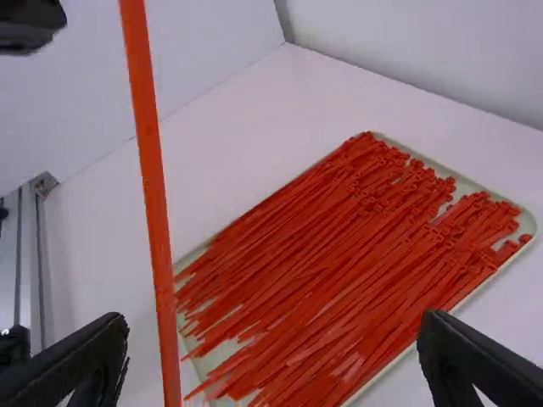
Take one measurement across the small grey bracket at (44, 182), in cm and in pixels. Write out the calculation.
Real size ≈ 4.6 cm
Endpoints: (35, 192), (52, 176)
Size in pixels = √((52 − 35)² + (192 − 176)²) = 23 px
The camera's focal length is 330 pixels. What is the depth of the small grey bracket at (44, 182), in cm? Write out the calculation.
Depth = focal length × real size / size in pixels = 330 × 4.6 / 23 = 66.0 cm
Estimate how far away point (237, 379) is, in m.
0.328
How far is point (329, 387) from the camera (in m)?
0.297
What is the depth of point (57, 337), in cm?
43.6
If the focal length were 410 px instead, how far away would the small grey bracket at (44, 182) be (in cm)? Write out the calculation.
Depth = focal length × real size / size in pixels = 410 × 4.6 / 23 = 82.0 cm
